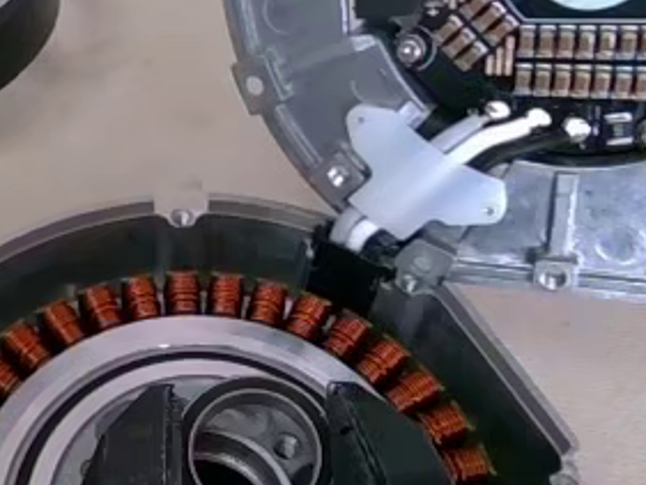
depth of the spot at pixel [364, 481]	8.2 centimetres.
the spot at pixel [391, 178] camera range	12.2 centimetres.
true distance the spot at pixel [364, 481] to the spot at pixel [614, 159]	5.9 centimetres.
